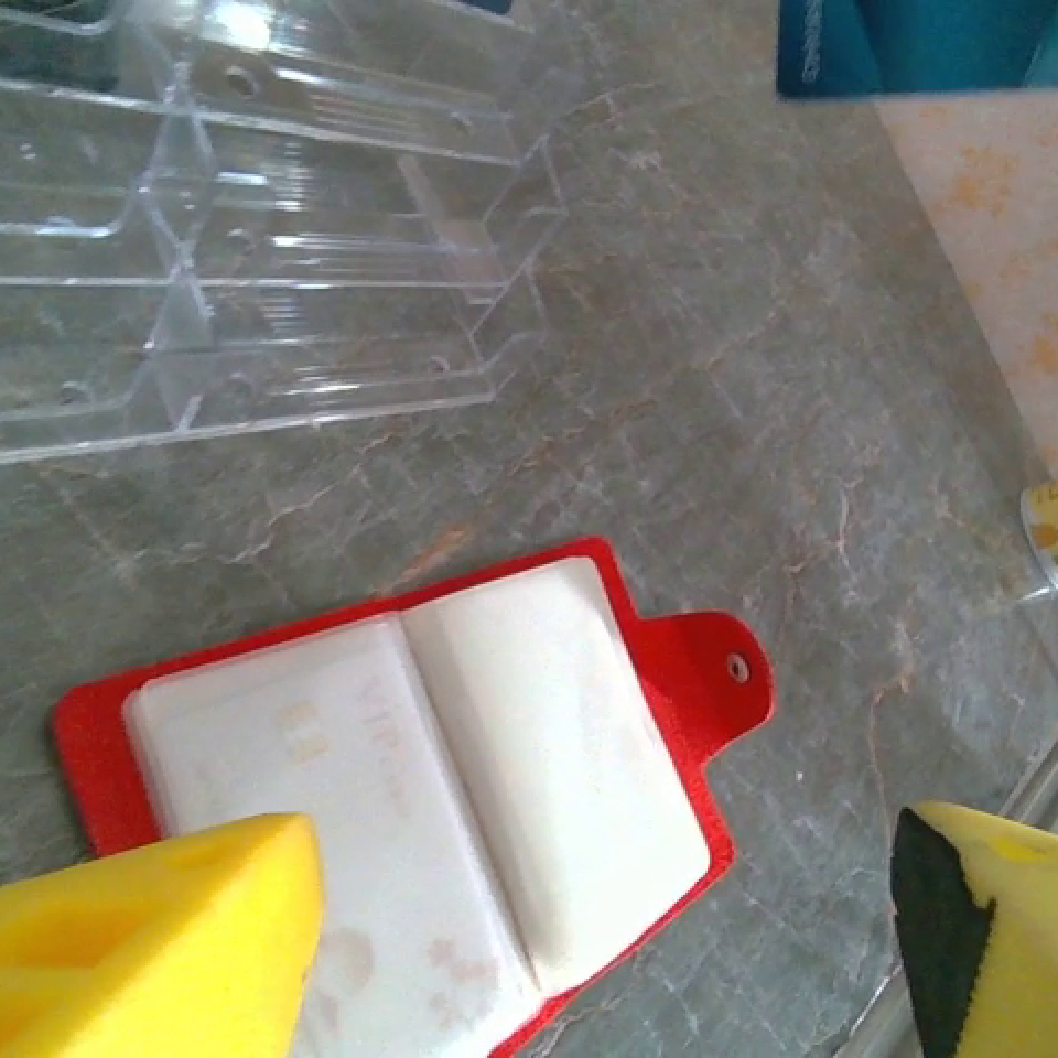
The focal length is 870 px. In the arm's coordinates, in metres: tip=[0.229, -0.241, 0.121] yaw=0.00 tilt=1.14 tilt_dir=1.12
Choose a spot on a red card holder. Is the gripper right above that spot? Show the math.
Red card holder: at (702, 666)
Spot straight below the gripper: (207, 918)
Offset right in the image ≈ 0.120 m
Offset up in the image ≈ 0.074 m
Image right, in the arm's axes = (cos(yaw), sin(yaw)) = (cos(0.00), sin(0.00)) = (1.000, 0.000)
Image up, in the arm's axes = (-sin(yaw), cos(yaw)) = (0.000, 1.000)
Move = offset right × image right + offset up × image up = 0.120 × (1.000, 0.000) + 0.074 × (0.000, 1.000) = (0.120, 0.074) m
New position = tip + move = (0.229, -0.241) + (0.120, 0.074) = (0.349, -0.167) m
Length of the move = √(0.120² + 0.074²) = 0.141 m
Lined up (within 0.02 m)? 0.141 ≥ 0.02, so no
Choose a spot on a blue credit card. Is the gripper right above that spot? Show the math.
Blue credit card: at (845, 49)
Spot straight below the gripper: (207, 918)
Offset right in the image ≈ 0.029 m
Offset up in the image ≈ 0.135 m
Image right, in the arm's axes = (cos(yaw), sin(yaw)) = (cos(0.00), sin(0.00)) = (1.000, 0.000)
Image up, in the arm's axes = (-sin(yaw), cos(yaw)) = (0.000, 1.000)
Move = offset right × image right + offset up × image up = 0.029 × (1.000, 0.000) + 0.135 × (0.000, 1.000) = (0.029, 0.135) m
New position = tip + move = (0.229, -0.241) + (0.029, 0.135) = (0.258, -0.106) m
Length of the move = √(0.029² + 0.135²) = 0.138 m
Lined up (within 0.02 m)? 0.138 ≥ 0.02, so no
